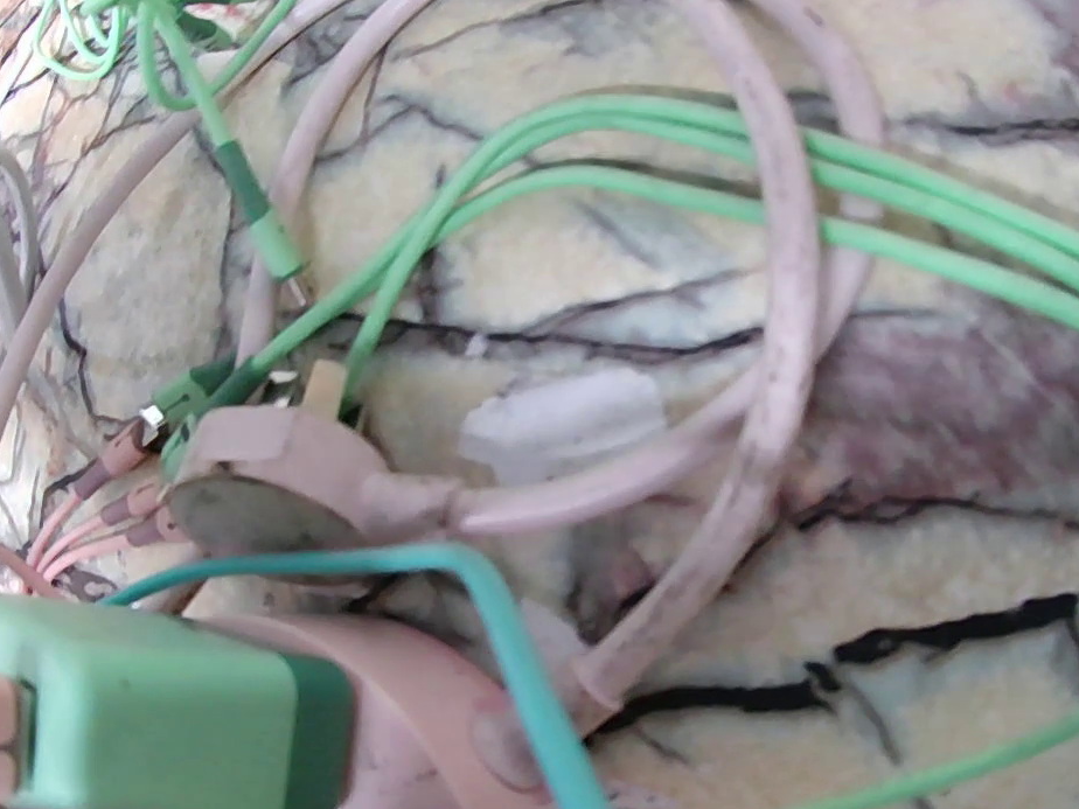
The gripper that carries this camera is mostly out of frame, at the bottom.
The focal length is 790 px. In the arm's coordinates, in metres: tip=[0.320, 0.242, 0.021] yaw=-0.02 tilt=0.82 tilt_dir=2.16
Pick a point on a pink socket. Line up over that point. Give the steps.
Pink socket: pixel (416, 727)
Spot straight below the gripper: (551, 770)
Error right in the image ≈ -0.014 m
Error up in the image ≈ 0.008 m
Image right, in the arm's axes = (cos(yaw), sin(yaw)) = (cos(-0.02), sin(-0.02)) = (1.000, -0.020)
Image up, in the arm's axes = (-sin(yaw), cos(yaw)) = (0.020, 1.000)
Move = error right · image right + error up · image up = -0.014 · (1.000, -0.020) + 0.008 · (0.020, 1.000) = (-0.014, 0.008) m
Goal = tip + move = (0.320, 0.242) + (-0.014, 0.008) = (0.306, 0.250) m
Distance to move = √((-0.014)² + 0.008²) = 0.016 m
Lined up to begin with (within 0.02 m)? 0.016 < 0.02, so yes
